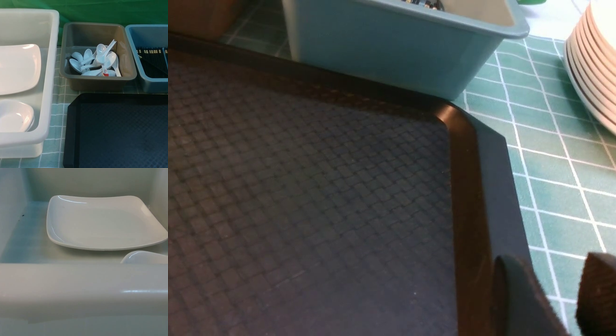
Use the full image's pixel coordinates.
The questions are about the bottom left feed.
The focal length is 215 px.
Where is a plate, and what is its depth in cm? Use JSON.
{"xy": [102, 223], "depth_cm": 49.8}
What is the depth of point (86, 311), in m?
0.120
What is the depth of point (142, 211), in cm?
55.5
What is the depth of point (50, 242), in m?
0.416
